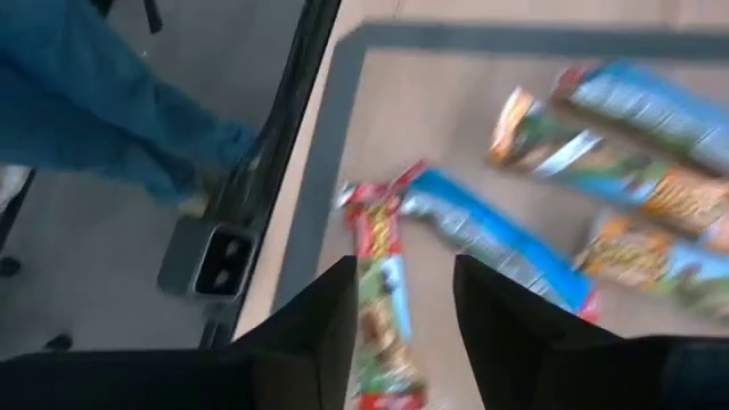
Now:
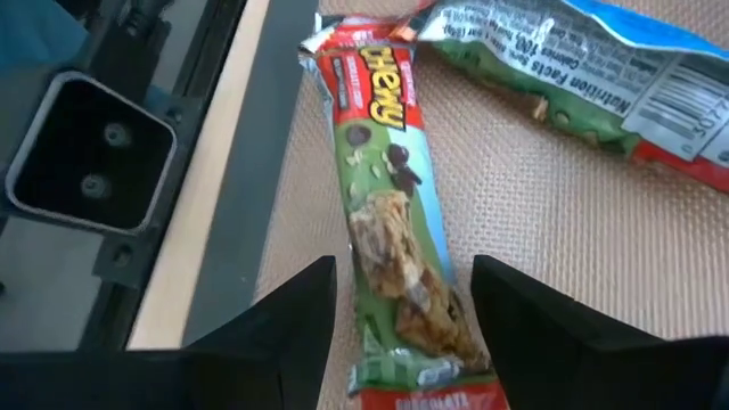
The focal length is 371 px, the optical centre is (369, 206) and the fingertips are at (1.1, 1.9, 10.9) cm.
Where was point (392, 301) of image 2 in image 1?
[378, 354]
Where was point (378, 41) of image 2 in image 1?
[377, 204]
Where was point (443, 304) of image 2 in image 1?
[403, 353]
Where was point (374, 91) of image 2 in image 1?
[374, 238]
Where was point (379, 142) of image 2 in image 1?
[376, 269]
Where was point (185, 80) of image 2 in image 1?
[257, 197]
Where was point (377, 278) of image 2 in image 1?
[371, 342]
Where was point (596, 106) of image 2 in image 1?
[486, 257]
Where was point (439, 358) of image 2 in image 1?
[398, 378]
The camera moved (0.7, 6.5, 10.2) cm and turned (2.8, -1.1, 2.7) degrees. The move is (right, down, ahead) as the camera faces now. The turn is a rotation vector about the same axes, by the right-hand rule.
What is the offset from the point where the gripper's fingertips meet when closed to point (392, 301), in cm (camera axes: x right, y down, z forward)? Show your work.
Match in image 1: (378, 354)
Lens distortion: small
Without the rotation = (378, 354) rotated by (-2.8, 1.1, -2.7) degrees = (393, 375)
Shift in y = 375 - 301 = 74 px
Pixels from centre = 375 - 206 = 169 px
Depth = (focal length · move down - pixels from centre · move ahead) / shift = (371 · 6.5 - 169 · 10.2) / 74 = (2411.5 - 1723.8) / 74 = 687.7 / 74 = 9.3 cm
Right of the camera = (x - centre x) · depth / focal length = (392 - 369) · 9.3 / 371 = 0.6 cm
Down from the camera = (y - centre y) · depth / focal length = (301 - 206) · 9.3 / 371 = 2.4 cm
From the fingertips = (right, down, depth) - fingertips = (0.6, 2.4, 9.3) - (1.1, 1.9, 10.9) = (-0.5, 0.5, -1.6) cm
Between the fingers? yes
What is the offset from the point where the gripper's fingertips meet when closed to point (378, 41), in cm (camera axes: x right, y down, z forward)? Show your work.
Match in image 1: (377, 204)
Lens distortion: small
Without the rotation = (377, 204) rotated by (-2.8, 1.1, -2.7) degrees = (384, 222)
Shift in y = 222 - 41 = 181 px
Pixels from centre = 222 - 206 = 16 px
Depth = (focal length · move down - pixels from centre · move ahead) / shift = (371 · 6.5 - 16 · 10.2) / 181 = (2411.5 - 163.2) / 181 = 2248.3 / 181 = 12.4 cm
Right of the camera = (x - centre x) · depth / focal length = (378 - 369) · 12.4 / 371 = 0.3 cm
Down from the camera = (y - centre y) · depth / focal length = (41 - 206) · 12.4 / 371 = -5.5 cm
From the fingertips = (right, down, depth) - fingertips = (0.3, -5.5, 12.4) - (1.1, 1.9, 10.9) = (-0.8, -7.4, 1.5) cm
Between the fingers? no
